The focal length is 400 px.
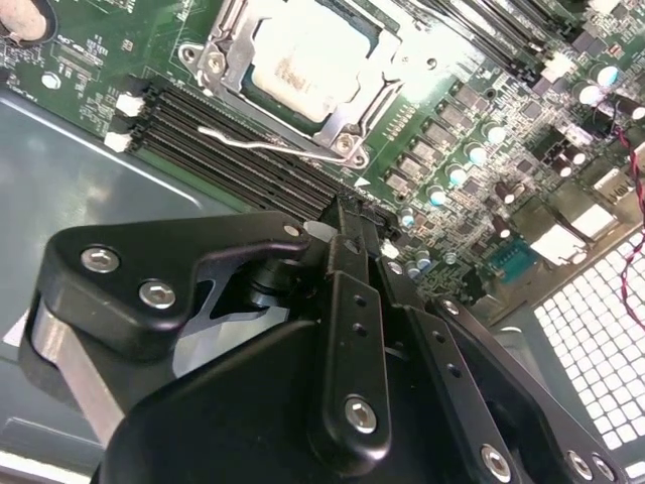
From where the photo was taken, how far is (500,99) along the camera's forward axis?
185mm

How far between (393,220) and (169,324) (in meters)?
0.17

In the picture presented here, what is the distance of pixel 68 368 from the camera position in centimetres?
7.0

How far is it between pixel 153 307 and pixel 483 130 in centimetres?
17.8

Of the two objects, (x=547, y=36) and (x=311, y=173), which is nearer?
(x=547, y=36)

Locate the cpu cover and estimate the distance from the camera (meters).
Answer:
(362, 110), 0.185 meters

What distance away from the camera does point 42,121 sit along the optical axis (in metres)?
0.19

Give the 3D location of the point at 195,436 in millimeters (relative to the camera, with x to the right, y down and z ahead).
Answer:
(-17, 27, 55)

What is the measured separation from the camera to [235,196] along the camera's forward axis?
219 mm

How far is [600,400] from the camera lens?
0.16 m

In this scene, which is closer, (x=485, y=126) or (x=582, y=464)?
(x=582, y=464)

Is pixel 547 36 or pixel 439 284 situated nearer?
pixel 547 36

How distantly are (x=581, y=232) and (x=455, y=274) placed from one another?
74mm

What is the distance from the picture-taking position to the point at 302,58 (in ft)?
0.56

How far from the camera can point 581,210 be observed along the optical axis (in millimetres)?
190

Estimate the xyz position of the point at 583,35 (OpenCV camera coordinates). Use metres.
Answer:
(0.102, -0.079, 0.153)

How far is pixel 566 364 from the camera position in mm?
182

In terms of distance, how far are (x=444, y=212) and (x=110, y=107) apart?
181mm
